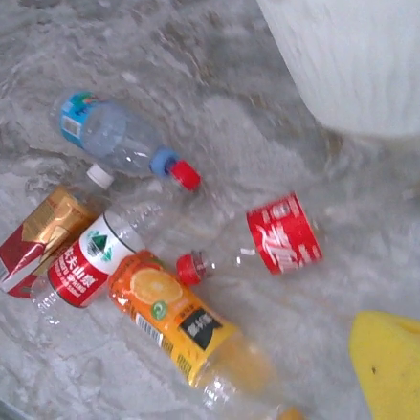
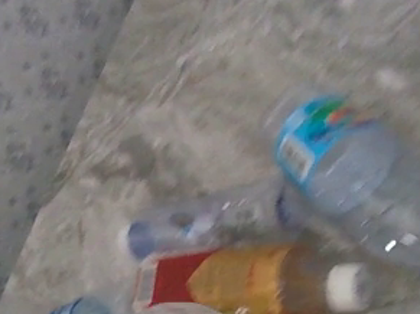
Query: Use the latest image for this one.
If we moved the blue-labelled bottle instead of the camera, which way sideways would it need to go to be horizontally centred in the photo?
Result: left
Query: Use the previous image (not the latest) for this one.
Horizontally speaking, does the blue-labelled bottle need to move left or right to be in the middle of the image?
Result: right
